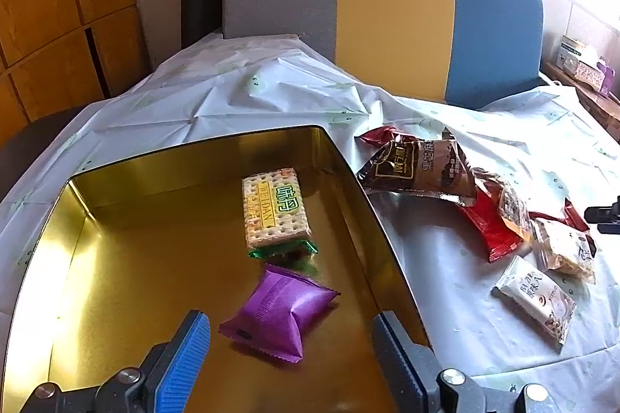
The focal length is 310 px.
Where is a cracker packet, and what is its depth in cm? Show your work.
Position in the image: (275, 208)
Edges: (244, 224), (304, 209)
Size in the image = √((304 − 244)² + (224 − 209)²) = 62 px
Physical size ≈ 4.9 cm
Depth = focal length × physical size / size in the image = 310 × 4.9 / 62 = 24.5 cm
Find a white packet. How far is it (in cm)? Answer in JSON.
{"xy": [534, 299], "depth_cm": 19.2}
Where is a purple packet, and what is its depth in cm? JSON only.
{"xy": [283, 314], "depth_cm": 17.4}
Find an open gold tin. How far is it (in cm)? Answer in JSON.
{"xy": [47, 234], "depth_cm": 21.8}
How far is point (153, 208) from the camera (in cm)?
29.2
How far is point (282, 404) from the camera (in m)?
0.170
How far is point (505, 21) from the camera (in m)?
0.636
